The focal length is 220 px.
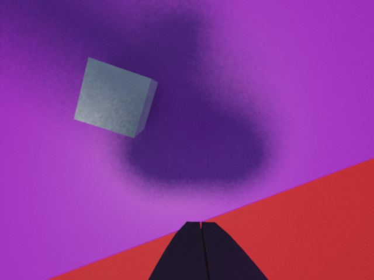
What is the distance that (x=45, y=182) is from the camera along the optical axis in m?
0.16

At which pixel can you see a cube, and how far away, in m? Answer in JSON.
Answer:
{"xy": [115, 98], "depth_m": 0.119}

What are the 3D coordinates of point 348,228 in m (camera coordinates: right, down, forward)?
(0.928, 0.506, 1.243)

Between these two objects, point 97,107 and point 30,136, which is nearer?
point 97,107

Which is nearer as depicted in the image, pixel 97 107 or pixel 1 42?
pixel 97 107

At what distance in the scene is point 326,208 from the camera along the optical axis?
121.2cm

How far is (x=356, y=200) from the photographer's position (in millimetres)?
1208

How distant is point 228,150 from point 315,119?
0.223ft

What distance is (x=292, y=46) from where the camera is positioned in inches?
5.86

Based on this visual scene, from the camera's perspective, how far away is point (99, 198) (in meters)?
0.17

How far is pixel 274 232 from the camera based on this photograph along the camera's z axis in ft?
4.05

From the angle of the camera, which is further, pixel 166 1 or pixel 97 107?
pixel 166 1

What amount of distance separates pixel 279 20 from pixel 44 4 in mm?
154

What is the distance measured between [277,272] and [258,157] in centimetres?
144.7

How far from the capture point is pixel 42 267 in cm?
17.9

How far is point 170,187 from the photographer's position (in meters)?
0.17

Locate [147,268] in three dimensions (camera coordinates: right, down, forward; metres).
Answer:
(-0.232, 0.748, 1.260)

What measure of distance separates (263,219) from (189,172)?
3.963 ft
